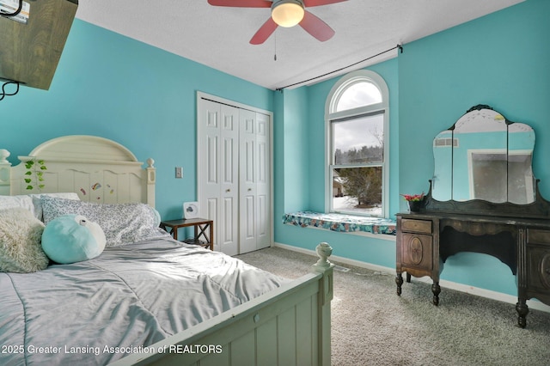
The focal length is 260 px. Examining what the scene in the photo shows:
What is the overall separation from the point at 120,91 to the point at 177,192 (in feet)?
4.12

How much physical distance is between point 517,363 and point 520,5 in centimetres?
292

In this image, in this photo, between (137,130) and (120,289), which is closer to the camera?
(120,289)

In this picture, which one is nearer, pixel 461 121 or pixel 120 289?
pixel 120 289

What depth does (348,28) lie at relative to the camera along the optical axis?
272cm

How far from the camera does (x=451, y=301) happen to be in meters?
2.42

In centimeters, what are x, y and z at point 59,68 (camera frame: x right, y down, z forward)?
(-195, -104, 239)

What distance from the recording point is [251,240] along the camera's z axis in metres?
4.16

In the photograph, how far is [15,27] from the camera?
3.32 ft

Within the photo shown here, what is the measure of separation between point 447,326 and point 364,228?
1.40 metres

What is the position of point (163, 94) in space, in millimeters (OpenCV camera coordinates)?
(-1312, -1049, 3119)

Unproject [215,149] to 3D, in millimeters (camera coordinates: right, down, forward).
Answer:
(-829, -471, 3674)

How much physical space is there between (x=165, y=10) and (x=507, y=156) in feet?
11.1

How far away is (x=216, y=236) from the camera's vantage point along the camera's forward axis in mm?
3686

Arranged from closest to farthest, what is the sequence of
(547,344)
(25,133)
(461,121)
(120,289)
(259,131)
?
(120,289)
(547,344)
(25,133)
(461,121)
(259,131)

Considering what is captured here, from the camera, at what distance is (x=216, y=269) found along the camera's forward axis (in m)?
1.44

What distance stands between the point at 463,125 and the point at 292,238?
268cm

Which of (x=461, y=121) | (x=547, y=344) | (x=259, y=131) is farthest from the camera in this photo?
(x=259, y=131)

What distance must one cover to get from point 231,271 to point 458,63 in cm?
302

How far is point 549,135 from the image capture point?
7.45 feet

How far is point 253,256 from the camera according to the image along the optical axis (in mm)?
3900

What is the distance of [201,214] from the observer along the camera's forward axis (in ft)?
11.5

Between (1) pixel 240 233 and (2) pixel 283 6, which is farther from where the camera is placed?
(1) pixel 240 233
